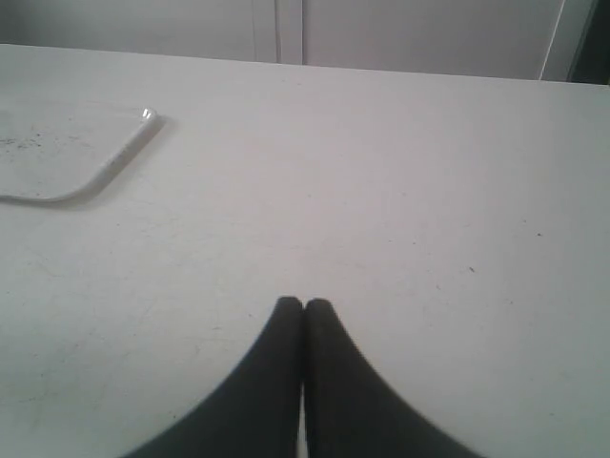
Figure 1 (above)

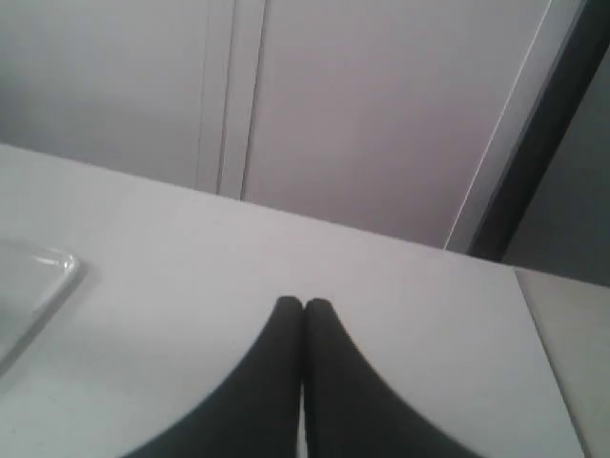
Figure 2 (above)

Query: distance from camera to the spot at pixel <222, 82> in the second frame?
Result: 109.3cm
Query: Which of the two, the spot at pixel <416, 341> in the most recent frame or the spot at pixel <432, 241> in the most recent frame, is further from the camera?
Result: The spot at pixel <432, 241> in the most recent frame
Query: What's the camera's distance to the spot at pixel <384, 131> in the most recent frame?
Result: 107.6cm
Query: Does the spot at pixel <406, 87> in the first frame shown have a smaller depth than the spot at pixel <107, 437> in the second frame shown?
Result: No
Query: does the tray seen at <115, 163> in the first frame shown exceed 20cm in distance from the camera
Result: Yes
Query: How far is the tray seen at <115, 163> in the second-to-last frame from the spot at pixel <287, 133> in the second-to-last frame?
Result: 18.4cm
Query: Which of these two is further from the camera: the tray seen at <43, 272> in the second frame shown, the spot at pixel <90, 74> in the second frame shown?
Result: The spot at pixel <90, 74> in the second frame shown
